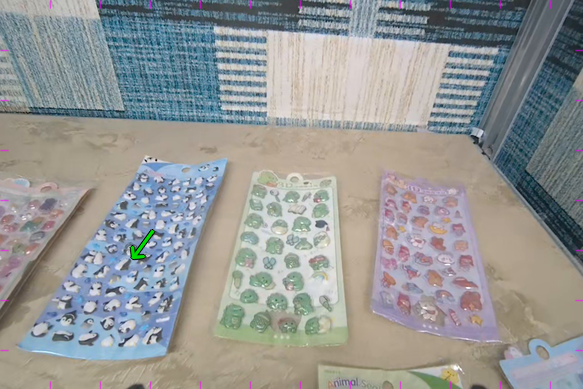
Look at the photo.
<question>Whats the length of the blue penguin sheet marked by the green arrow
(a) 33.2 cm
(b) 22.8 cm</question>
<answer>(b)</answer>
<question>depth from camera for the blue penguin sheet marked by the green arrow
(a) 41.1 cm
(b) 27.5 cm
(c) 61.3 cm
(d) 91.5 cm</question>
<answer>(b)</answer>
